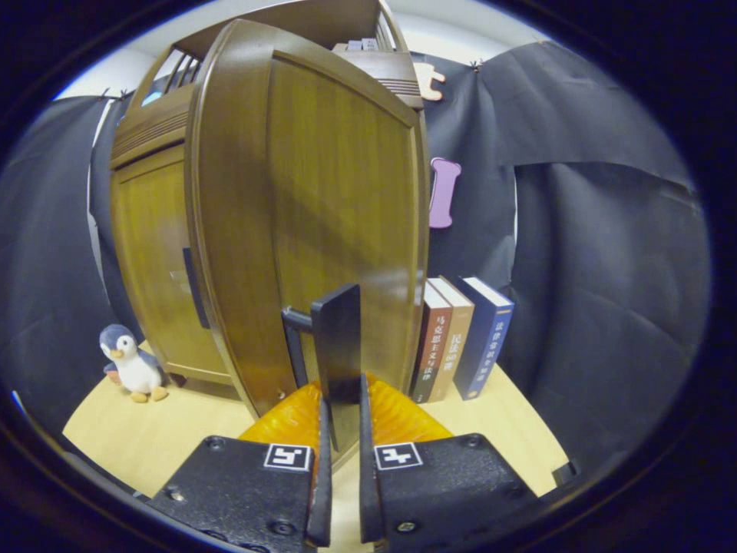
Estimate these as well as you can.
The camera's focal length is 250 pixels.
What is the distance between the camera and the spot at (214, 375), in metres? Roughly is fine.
The distance between the lens and the spot at (214, 375) is 0.39 metres.
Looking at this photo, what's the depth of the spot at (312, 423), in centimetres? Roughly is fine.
The estimated depth of the spot at (312, 423) from the camera is 8 centimetres.
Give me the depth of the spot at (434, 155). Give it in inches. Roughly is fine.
From where the picture was taken, the spot at (434, 155) is about 32 inches away.
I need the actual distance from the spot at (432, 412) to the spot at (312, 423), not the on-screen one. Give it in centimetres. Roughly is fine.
Measured in 3D, the distance from the spot at (432, 412) to the spot at (312, 423) is 49 centimetres.
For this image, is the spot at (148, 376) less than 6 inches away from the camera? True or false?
false
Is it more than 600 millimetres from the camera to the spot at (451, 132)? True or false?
true
